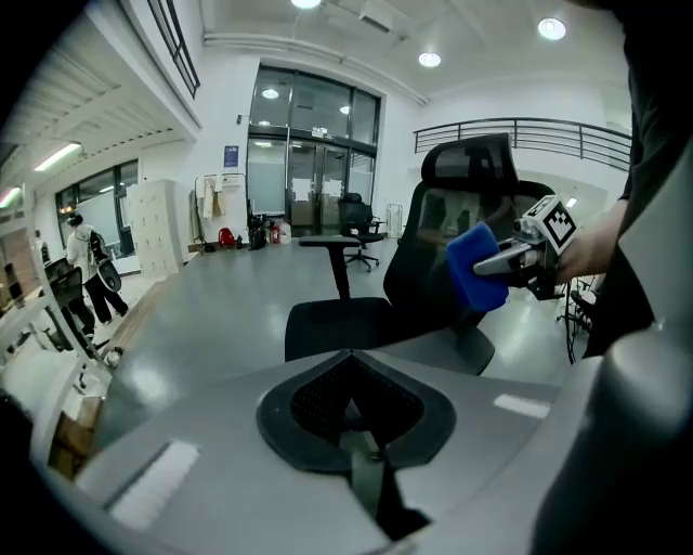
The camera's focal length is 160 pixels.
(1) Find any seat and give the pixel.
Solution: column 337, row 326
